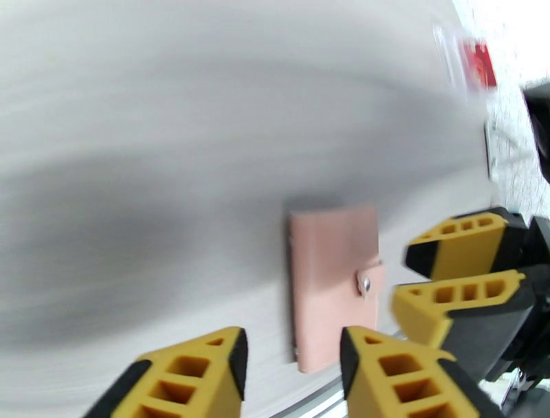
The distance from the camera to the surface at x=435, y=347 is 97 mm.
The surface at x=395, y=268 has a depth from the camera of 247 mm.
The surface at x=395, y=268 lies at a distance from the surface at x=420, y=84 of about 216 mm.
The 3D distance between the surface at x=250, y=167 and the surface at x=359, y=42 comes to 171 mm.
